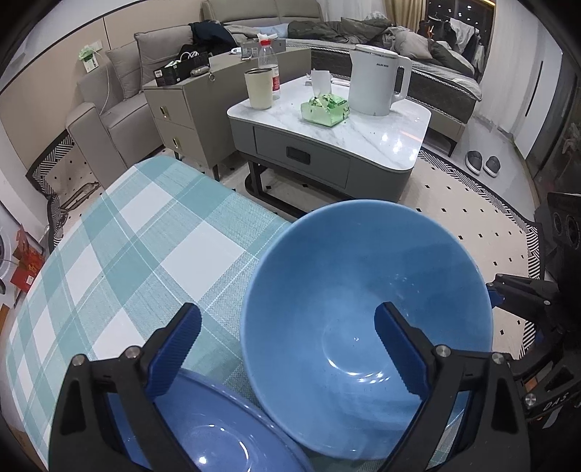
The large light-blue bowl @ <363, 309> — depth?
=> The camera is 181 millimeters from the large light-blue bowl @ <363, 309>.
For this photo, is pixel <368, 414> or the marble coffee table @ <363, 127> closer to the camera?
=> Pixel <368, 414> is nearer.
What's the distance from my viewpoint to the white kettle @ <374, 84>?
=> I'd estimate 507 millimeters.
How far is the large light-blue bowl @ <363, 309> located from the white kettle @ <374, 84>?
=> approx 650 millimeters
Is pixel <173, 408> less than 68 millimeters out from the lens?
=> no
